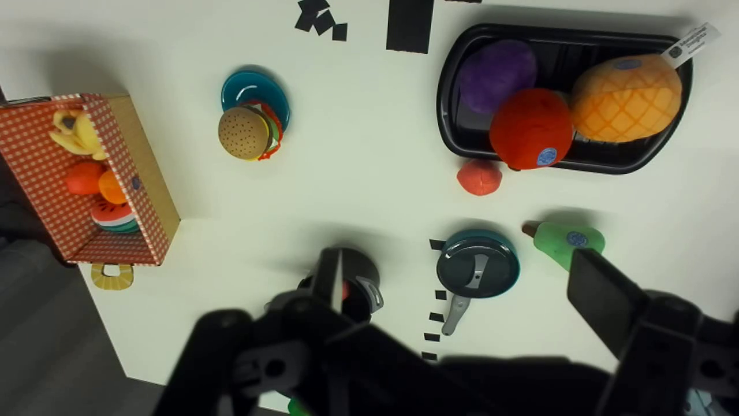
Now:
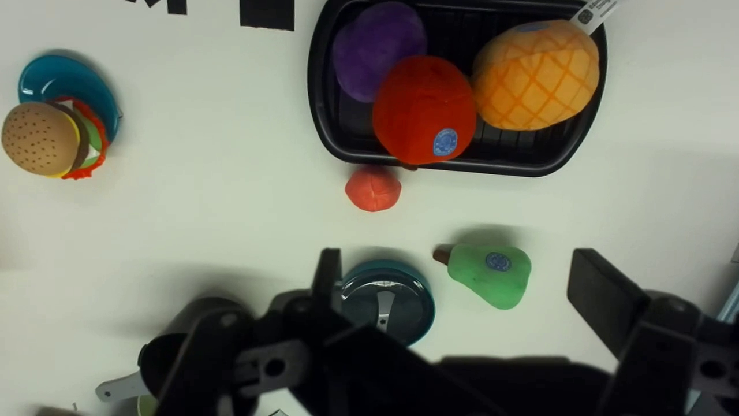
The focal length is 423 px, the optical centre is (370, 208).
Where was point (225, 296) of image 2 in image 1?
[353, 248]
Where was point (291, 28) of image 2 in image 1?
[425, 51]
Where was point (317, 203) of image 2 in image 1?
[432, 183]
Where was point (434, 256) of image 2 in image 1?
[523, 229]
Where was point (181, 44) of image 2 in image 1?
[340, 63]
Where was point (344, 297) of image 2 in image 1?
[448, 256]
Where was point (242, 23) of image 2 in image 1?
[387, 47]
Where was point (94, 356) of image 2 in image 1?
[254, 283]
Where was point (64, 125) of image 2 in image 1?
[261, 125]
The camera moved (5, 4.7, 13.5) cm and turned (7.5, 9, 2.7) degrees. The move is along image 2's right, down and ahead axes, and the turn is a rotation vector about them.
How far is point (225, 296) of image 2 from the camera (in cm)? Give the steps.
Match in image 1: (353, 248)
Lens distortion: small
Without the rotation = (353, 248) rotated by (-7.5, -9, -2.7) degrees = (288, 309)
Disparity in x = 288 - 225 = 63 px
Pixels from centre = 288 - 370 = -82 px
Depth = (focal length * move right - pixels from centre * move ahead) / disparity = (423 * 5 - (-82) * 13.5) / 63 = (2115 - (-1107)) / 63 = 3222 / 63 = 51.1 cm
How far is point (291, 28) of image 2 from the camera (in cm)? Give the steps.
Match in image 1: (425, 51)
Lens distortion: small
Without the rotation = (425, 51) rotated by (-7.5, -9, -2.7) degrees = (352, 112)
Disparity in y = 112 - 28 = 84 px
Pixels from centre = 112 - 208 = -96 px
Depth = (focal length * move down - pixels from centre * move ahead) / disparity = (423 * 4.7 - (-96) * 13.5) / 84 = (1988.1 - (-1296)) / 84 = 3284.1 / 84 = 39.1 cm
